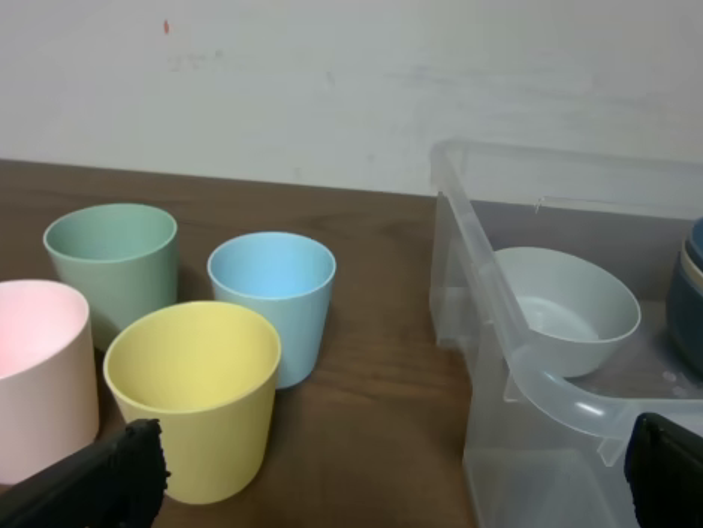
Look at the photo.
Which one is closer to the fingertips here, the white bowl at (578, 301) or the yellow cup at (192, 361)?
yellow cup
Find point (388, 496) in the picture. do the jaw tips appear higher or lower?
higher
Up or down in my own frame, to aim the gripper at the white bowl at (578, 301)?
down
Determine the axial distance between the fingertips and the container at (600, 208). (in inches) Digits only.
12.3
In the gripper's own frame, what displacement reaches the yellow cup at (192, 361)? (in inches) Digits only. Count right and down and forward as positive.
-4.2, 3.6, 5.8
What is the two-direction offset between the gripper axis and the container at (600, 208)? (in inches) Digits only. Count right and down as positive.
7.0, 2.3
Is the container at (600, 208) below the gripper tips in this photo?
no
